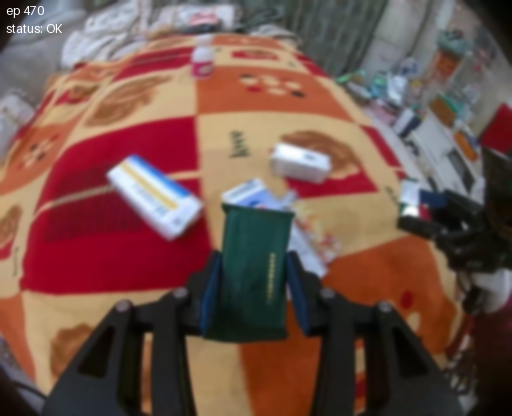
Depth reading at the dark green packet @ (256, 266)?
10.7 centimetres
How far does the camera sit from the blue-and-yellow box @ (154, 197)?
18.3 centimetres
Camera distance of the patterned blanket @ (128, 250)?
17.1 centimetres
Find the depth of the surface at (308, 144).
29.1 centimetres
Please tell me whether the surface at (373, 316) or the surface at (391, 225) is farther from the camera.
The surface at (391, 225)
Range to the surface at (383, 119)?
149.9 centimetres
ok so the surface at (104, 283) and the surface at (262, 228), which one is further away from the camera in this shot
The surface at (104, 283)
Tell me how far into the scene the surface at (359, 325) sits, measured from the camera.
6.3 centimetres
